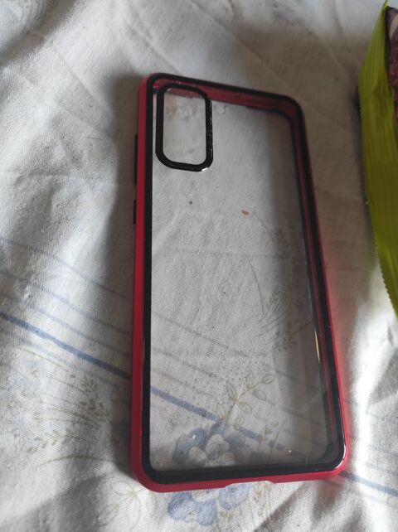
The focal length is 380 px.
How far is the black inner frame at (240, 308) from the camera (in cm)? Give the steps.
Opposite edges: (232, 85), (232, 484)
Physical size ≈ 15.7 cm
Apparent size = 484 − 85 = 399 px
Depth = focal length × physical size ÷ apparent size = 380 × 15.7 ÷ 399 = 15.0 cm
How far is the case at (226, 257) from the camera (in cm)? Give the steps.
Opposite edges: (218, 82), (218, 489)
Physical size ≈ 16.0 cm
Apparent size = 489 − 82 = 407 px
Depth = focal length × physical size ÷ apparent size = 380 × 16.0 ÷ 407 = 14.9 cm
